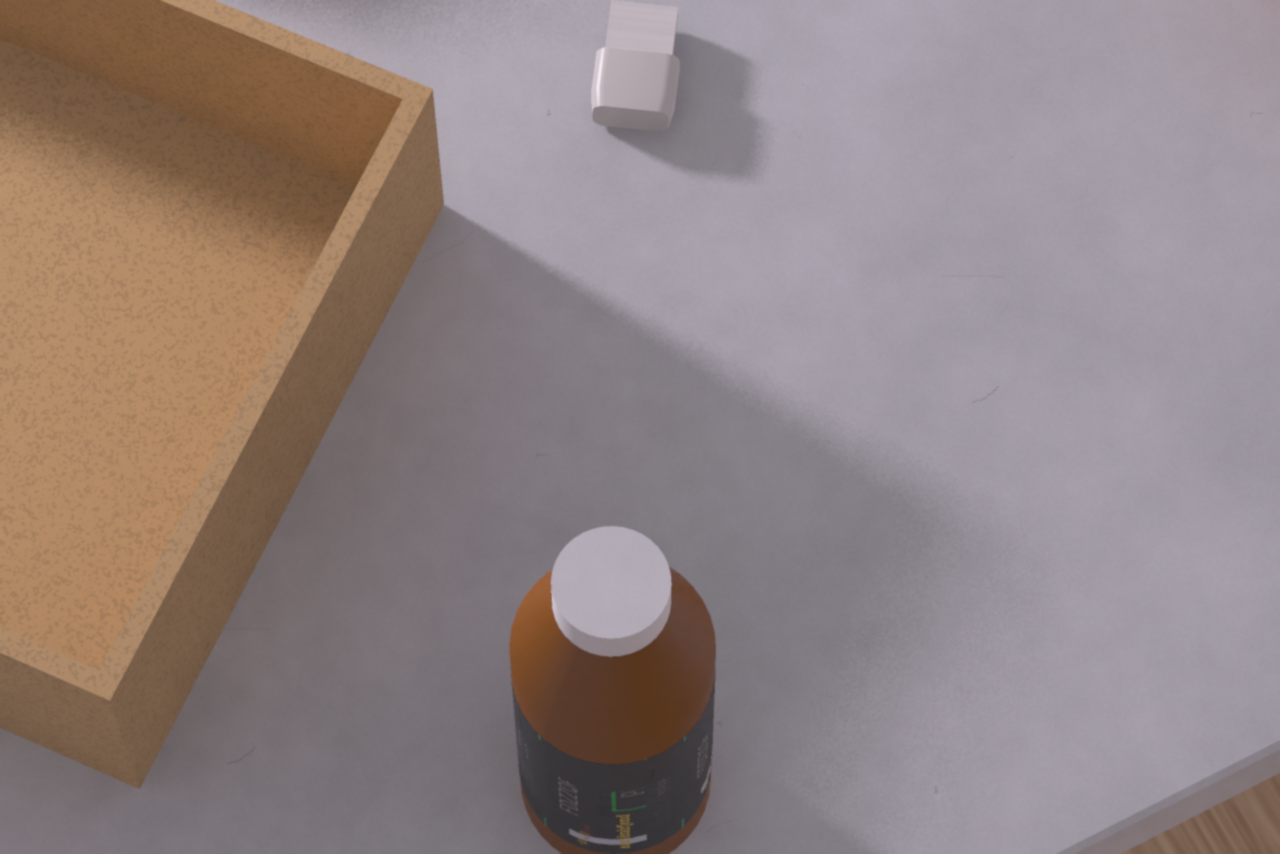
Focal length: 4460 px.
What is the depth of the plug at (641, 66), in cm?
134.3
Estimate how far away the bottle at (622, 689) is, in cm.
114.8
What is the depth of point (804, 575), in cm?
128.0
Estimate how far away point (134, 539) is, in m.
1.282
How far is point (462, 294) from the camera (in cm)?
131.5
